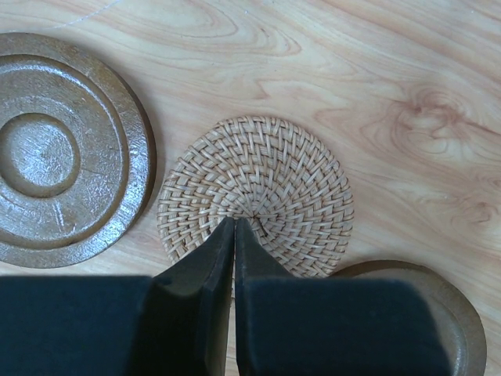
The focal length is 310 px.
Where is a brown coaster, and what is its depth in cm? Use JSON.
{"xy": [77, 144], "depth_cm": 14.4}
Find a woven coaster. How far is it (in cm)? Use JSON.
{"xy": [258, 168], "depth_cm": 15.1}
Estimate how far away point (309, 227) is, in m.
0.155
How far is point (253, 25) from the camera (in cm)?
14.5
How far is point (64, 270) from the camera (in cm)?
16.1
